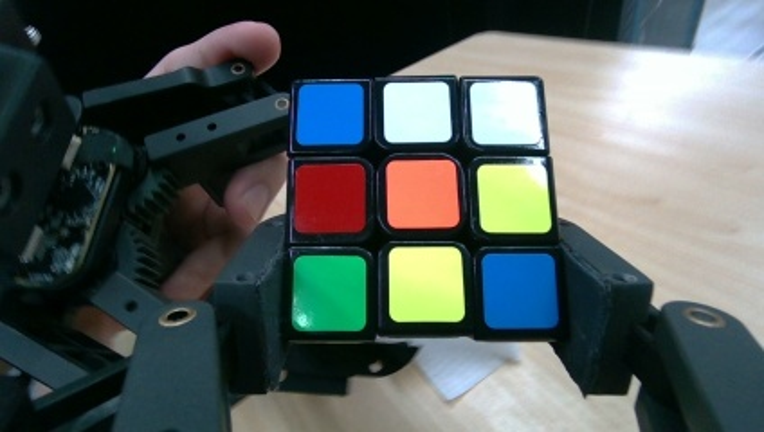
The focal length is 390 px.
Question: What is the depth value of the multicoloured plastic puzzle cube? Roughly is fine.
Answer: Approximately 8 centimeters

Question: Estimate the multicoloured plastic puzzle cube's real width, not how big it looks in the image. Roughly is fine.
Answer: Approximately 6 centimeters

